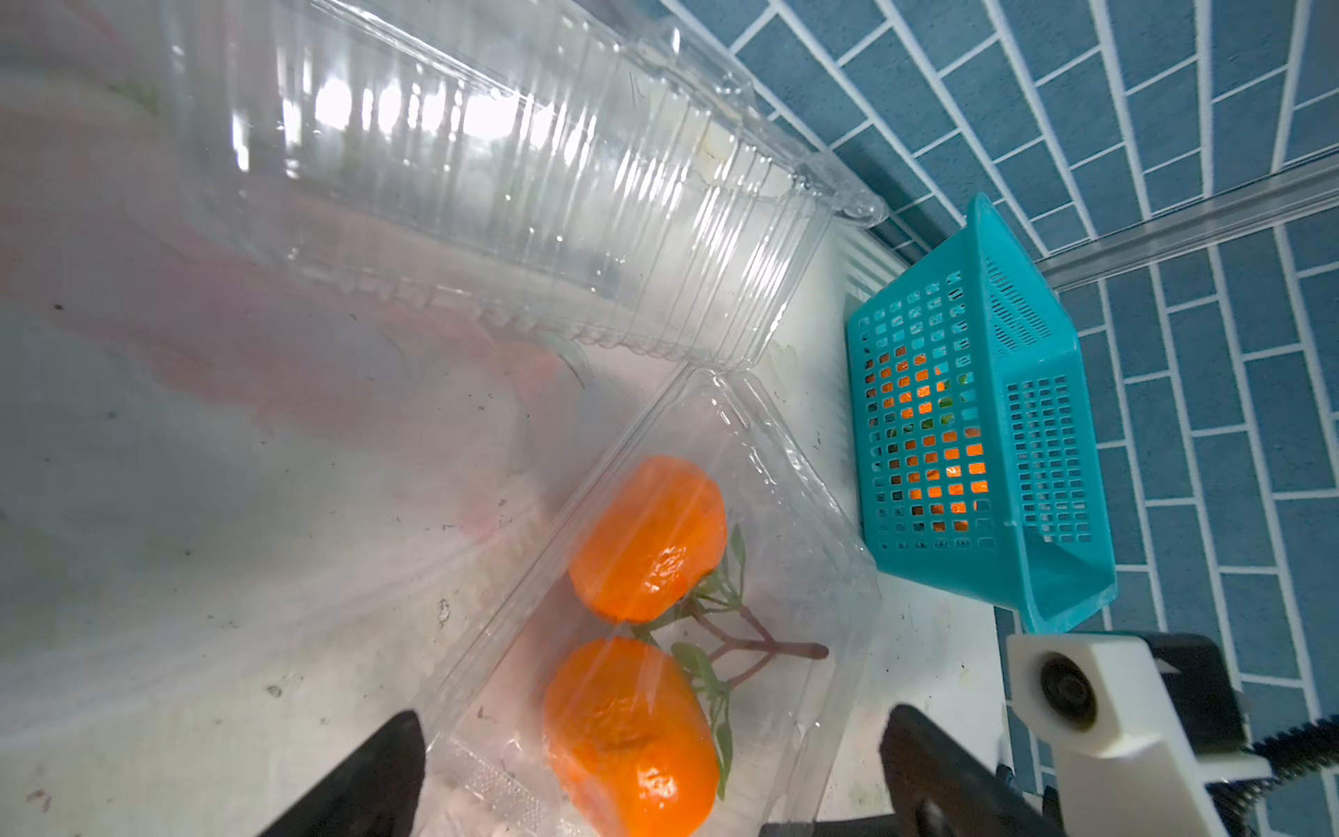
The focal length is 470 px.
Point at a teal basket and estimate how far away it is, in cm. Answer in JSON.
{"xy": [983, 503], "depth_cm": 27.8}
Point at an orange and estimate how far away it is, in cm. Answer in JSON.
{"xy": [653, 547], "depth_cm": 19.7}
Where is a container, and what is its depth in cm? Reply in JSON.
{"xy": [471, 114], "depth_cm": 18.5}
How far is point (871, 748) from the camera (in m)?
0.329
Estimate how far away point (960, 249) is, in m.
0.304
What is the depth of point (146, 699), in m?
0.116
